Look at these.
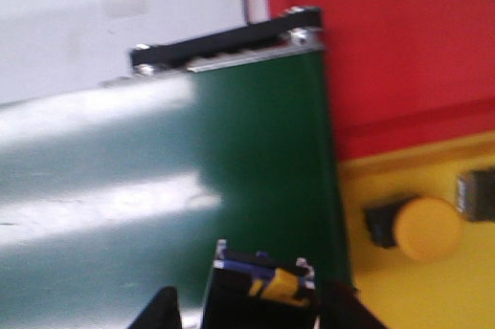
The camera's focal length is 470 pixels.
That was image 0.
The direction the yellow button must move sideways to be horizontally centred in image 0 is left.
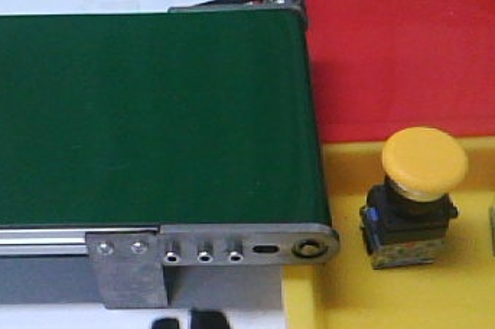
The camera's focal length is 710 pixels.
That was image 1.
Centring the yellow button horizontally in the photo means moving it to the left.
